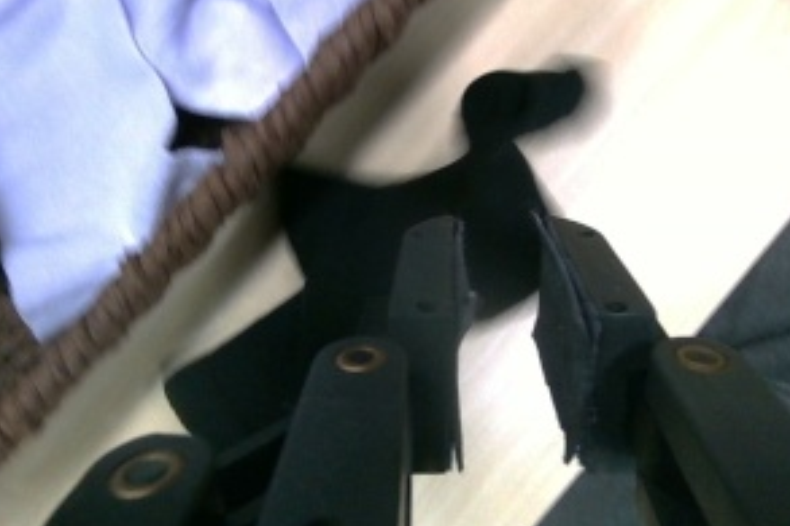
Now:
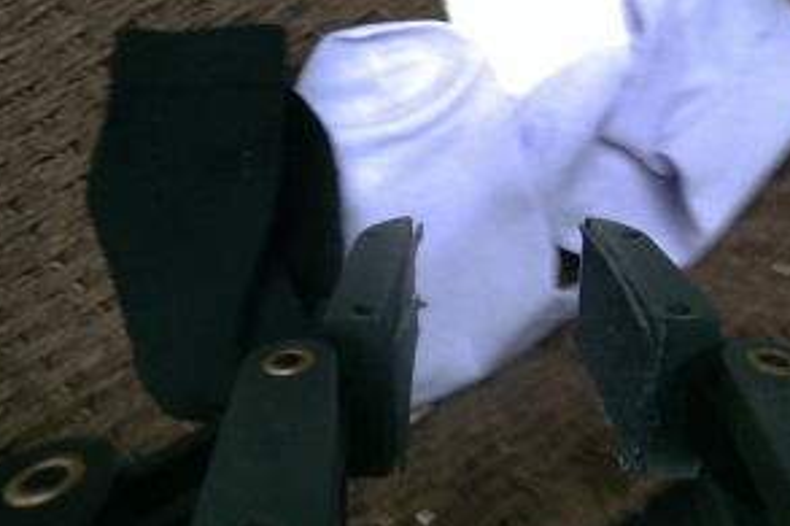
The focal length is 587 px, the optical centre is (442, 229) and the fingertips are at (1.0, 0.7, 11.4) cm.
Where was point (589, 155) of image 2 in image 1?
[194, 2]
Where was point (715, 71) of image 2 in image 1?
out of view
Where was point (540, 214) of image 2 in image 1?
[154, 76]
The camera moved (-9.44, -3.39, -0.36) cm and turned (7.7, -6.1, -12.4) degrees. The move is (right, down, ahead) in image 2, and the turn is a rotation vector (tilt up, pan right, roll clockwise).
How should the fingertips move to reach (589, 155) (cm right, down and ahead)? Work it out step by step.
Same point in image 1: (194, 2)
Lens distortion: small
Without the rotation = (194, 2) rotated by (-7.7, 6.1, 12.4) degrees = (315, 57)
Parallax in x = 315 − 589 = -274 px
Pixels from centre = 315 − 442 = -127 px
Depth = (focal length × move right − pixels from centre × move ahead) / parallax = (587 × (-9.44) − (-127) × (-0.36)) / (-274) = (-5541.28 − 45.72) / (-274) = -5587 / (-274) = 20.4 cm
Right of the camera = (x − centre x) × depth / focal length = (589 − 442) × 20.4 / 587 = 5.1 cm
Down from the camera = (y − centre y) × depth / focal length = (155 − 229) × 20.4 / 587 = -2.6 cm
Offset = (right, down, depth) − fingertips = (5.1, -2.6, 20.4) − (1.0, 0.7, 11.4) = (4.1, -3.3, 9.0) cm
Between the fingers? no
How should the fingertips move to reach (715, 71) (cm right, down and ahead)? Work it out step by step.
Same point in image 1: out of view, so can't triangulate
Depth ≈ 20.4 cm
Right of the camera = (x − centre x) × depth / focal length = (715 − 442) × 20.4 / 587 = 9.5 cm
Down from the camera = (y − centre y) × depth / focal length = (71 − 229) × 20.4 / 587 = -5.5 cm
Offset = (right, down, depth) − fingertips = (9.5, -5.5, 20.4) − (1.0, 0.7, 11.4) = (8.5, -6.2, 9.0) cm
Between the fingers? no
